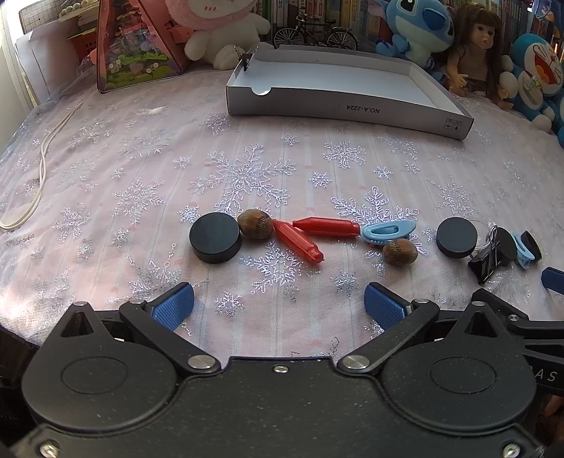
Operator: In this picture, how far from the camera is the black binder clip seen at (x=488, y=261) in centimetres? A rough figure will do.
Robot: ~15cm
Operator: Next: the light blue clip seen at (x=386, y=231) or the tabletop seen at (x=148, y=166), which is closer to the camera?
Robot: the light blue clip
Operator: From where this photo was taken, how far away is the spot at pixel (x=287, y=21) in centimetres? A rough figure will do.
Robot: ~45cm
Operator: Need depth of the spot at pixel (x=85, y=285) from the camera. (in centimetres) A rough figure will do.
Robot: ~15cm
Operator: Distance from the light blue clip seen at (x=386, y=231) to the spot at pixel (x=277, y=121) in centimetres? A rough figure will do.
Robot: ~17cm
Operator: For this image, is the camera closer to the spot at pixel (x=457, y=206) or not, when compared with the brown nut seen at (x=256, y=224)? (Y/N)
Robot: N
Operator: Depth reading at the spot at pixel (x=154, y=241) in centimetres? A rough figure will do.
Robot: ~17cm
